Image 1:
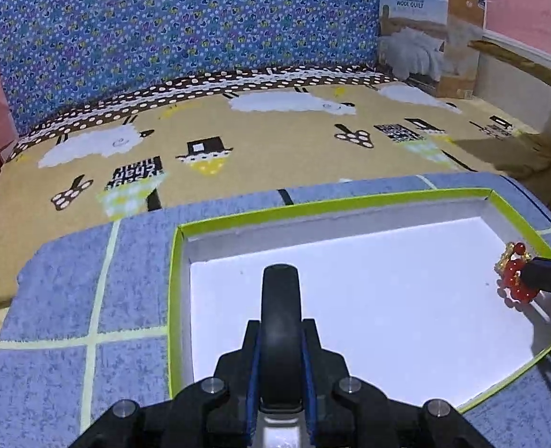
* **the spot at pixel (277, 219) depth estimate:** 20 cm
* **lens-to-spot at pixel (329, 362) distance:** 8 cm
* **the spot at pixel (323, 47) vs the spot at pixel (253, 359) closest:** The spot at pixel (253, 359)
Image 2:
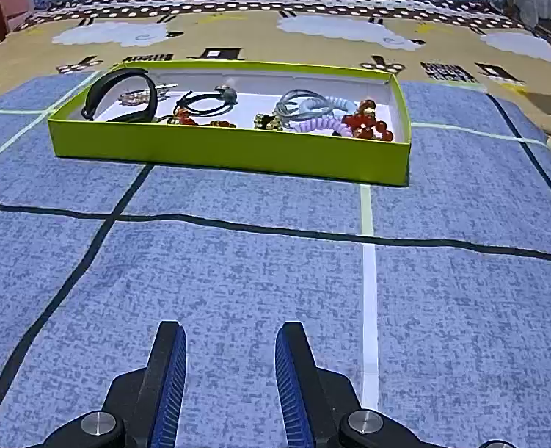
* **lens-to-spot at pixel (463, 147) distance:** 36 cm
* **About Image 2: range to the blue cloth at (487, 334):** 20 cm
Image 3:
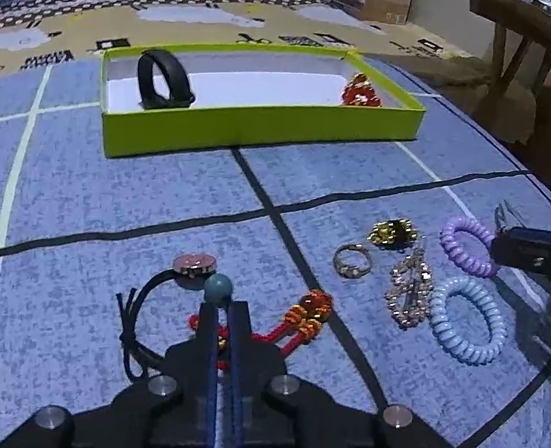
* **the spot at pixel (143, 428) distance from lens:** 6 cm
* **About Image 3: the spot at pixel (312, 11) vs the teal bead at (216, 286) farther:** The spot at pixel (312, 11)
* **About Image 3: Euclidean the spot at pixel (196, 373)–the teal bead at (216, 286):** 7 cm
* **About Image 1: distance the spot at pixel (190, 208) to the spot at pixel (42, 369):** 18 cm
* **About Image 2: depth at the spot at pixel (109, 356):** 19 cm
